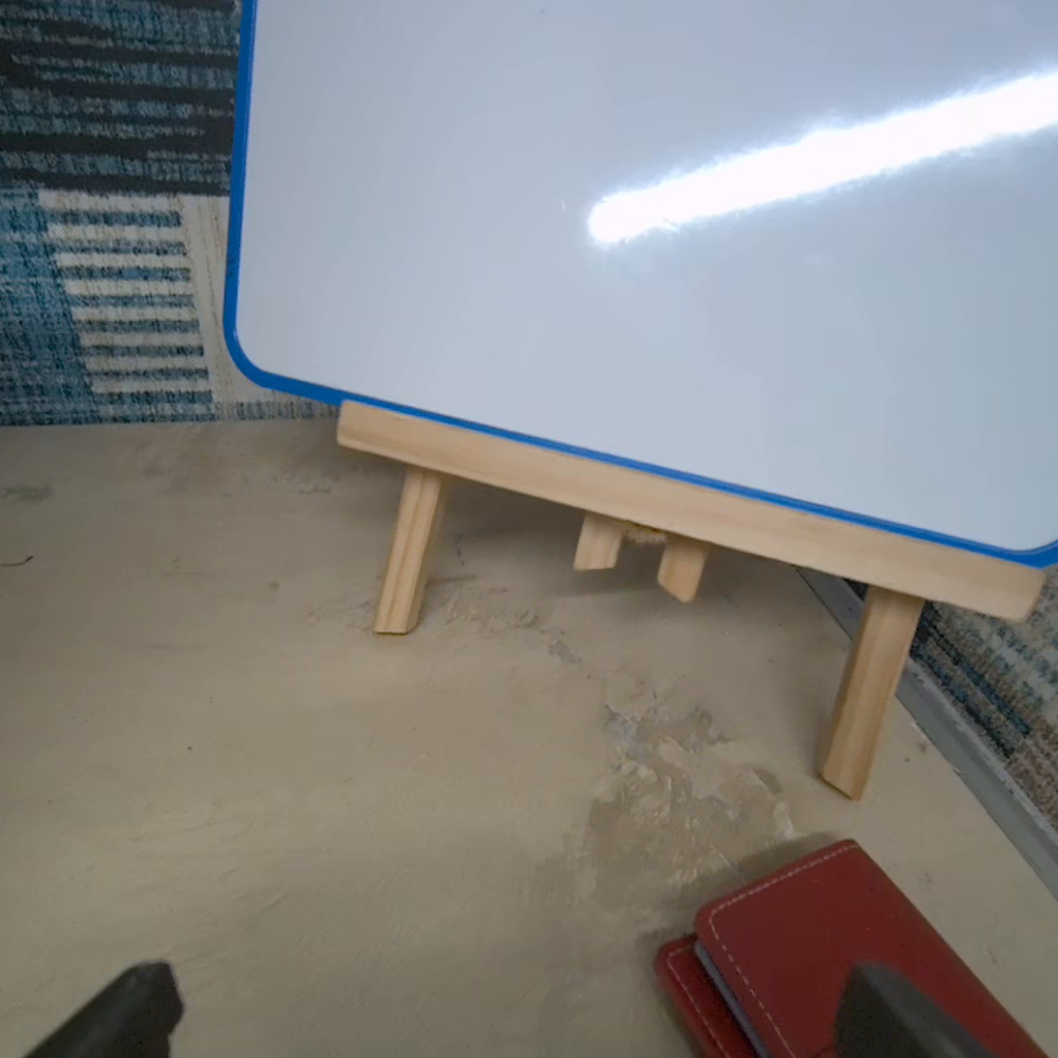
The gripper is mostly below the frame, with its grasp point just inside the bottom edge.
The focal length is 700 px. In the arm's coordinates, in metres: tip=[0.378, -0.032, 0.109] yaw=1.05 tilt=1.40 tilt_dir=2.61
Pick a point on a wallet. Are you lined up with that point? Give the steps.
Wallet: pixel (758, 970)
Where the gripper would land, going straight down: below the image
Gap right in the image ≈ 0.070 m
Gap up in the image ≈ 0.049 m
Image right, in the arm's axes = (cos(yaw), sin(yaw)) = (cos(1.05), sin(1.05)) = (0.498, 0.867)
Image up, in the arm's axes = (-sin(yaw), cos(yaw)) = (-0.867, 0.498)
Move = gap right × image right + gap up × image up = 0.070 × (0.498, 0.867) + 0.049 × (-0.867, 0.498) = (-0.008, 0.085) m
Target = tip + move = (0.378, -0.032) + (-0.008, 0.085) = (0.370, 0.053) m
Length of the move = √((-0.008)² + 0.085²) = 0.085 m
Lined up (within 0.02 m)? 0.085 ≥ 0.02, so no
